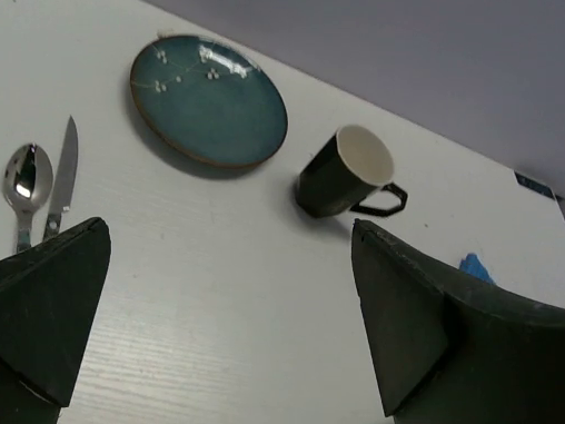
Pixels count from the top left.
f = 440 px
Question: Estimate how far the knife near 63,187 lies from the dark mug near 353,169 in the physical scene.
(A) 0.15 m
(B) 0.58 m
(C) 0.08 m
(D) 0.30 m
Answer: D

Question: The teal plate width?
(A) 0.73 m
(B) 0.11 m
(C) 0.39 m
(D) 0.21 m
Answer: D

Question: What's the depth of the knife in this frame?
(A) 0.43 m
(B) 0.67 m
Answer: A

